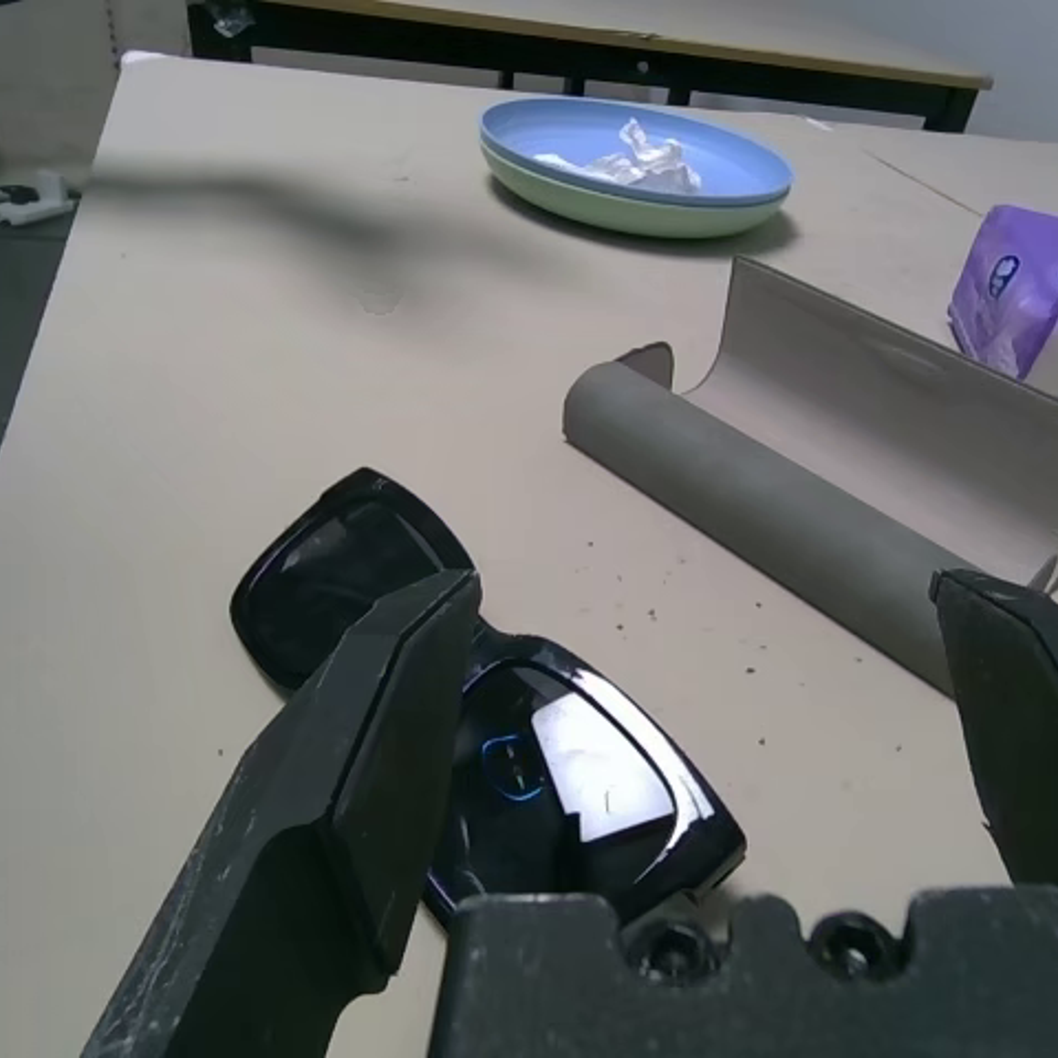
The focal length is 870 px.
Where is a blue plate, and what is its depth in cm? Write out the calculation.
Position in the image: (743, 175)
Opposite edges: (480, 126), (789, 178)
Size in pixels = sqrt((789 - 480)^2 + (178 - 126)^2) = 313 px
Actual size ≈ 18.8 cm
Depth = focal length * actual size / size in pixels = 870 * 18.8 / 313 = 52.3 cm
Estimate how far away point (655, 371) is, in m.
0.31
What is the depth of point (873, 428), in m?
0.31
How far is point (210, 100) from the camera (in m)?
0.53
